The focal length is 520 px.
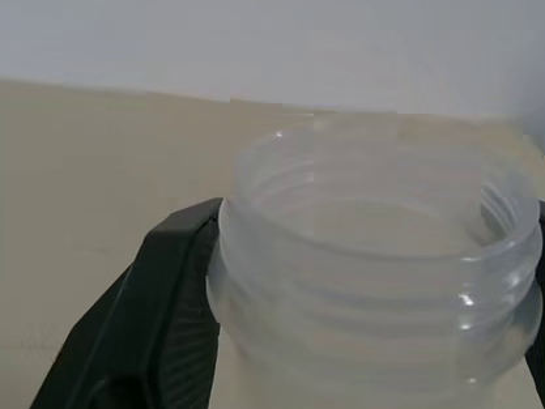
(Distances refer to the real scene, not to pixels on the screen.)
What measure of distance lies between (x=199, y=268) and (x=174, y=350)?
0.01 meters

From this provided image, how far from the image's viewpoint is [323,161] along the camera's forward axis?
0.10 m

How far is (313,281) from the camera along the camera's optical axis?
0.229 feet

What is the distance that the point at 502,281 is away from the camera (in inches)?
2.80

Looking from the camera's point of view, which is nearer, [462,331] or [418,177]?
[462,331]

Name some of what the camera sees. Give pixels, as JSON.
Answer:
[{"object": "clear wide-mouthed vessel", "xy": [378, 256]}]

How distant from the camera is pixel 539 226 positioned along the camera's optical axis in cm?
7.6

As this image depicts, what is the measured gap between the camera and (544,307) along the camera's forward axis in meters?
0.08

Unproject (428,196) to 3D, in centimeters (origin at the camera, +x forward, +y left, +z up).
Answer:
(9.8, -3.0, 0.2)

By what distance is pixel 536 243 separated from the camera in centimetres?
7.4

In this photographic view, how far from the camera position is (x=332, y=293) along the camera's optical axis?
0.227 ft

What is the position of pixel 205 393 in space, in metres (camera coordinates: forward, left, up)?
(0.079, 0.010, -0.028)

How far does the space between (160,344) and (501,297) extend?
0.05 meters

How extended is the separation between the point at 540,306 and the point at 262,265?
0.04 metres

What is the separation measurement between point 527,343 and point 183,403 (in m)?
0.05

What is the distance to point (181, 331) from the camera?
0.07m

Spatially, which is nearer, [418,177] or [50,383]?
[50,383]
